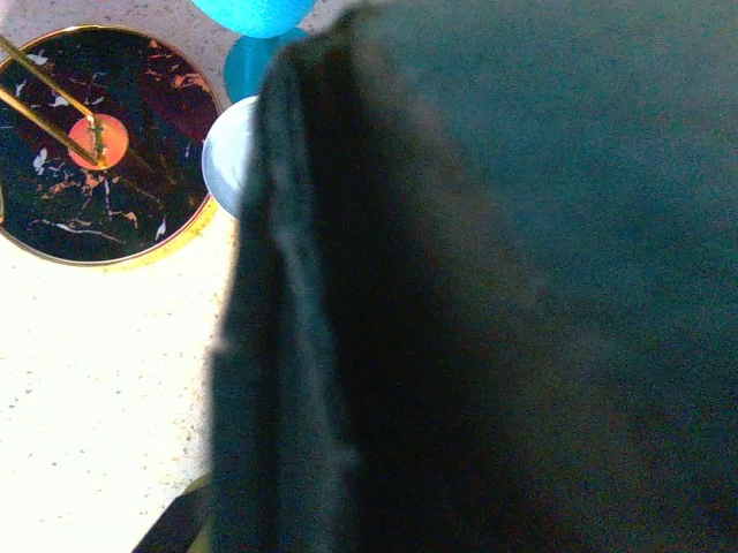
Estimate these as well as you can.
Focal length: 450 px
<question>Which is the far one, the point at (133, 345) or the point at (520, 188)?
a) the point at (133, 345) b) the point at (520, 188)</question>
<answer>a</answer>
<question>Which is the far one, the point at (217, 181) or the point at (654, 387)?
a) the point at (217, 181) b) the point at (654, 387)</question>
<answer>a</answer>
<question>I need to know if the point at (512, 287) is closer than 0.09 metres to the camera.
a) Yes b) No</question>
<answer>b</answer>
<question>Estimate the distance from the camera to the point at (546, 205).
a) 0.21 metres b) 0.42 metres</question>
<answer>a</answer>
<question>Any idea how far the point at (654, 387) is from the point at (459, 226)?
a) 0.11 metres b) 0.07 metres</question>
<answer>a</answer>
